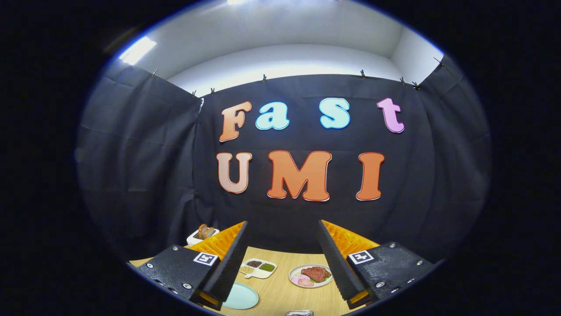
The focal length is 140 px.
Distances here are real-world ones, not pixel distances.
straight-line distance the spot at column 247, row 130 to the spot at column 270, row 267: 95.3 centimetres
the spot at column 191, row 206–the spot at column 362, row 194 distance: 127.9 centimetres
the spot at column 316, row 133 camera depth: 80.4 centimetres
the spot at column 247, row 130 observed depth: 94.1 centimetres
